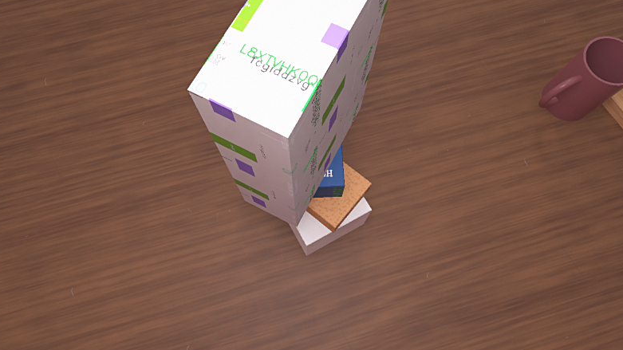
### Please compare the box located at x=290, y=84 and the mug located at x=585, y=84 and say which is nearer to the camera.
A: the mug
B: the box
B

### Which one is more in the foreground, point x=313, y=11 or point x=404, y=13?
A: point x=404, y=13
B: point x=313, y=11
B

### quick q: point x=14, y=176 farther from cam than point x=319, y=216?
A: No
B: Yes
B

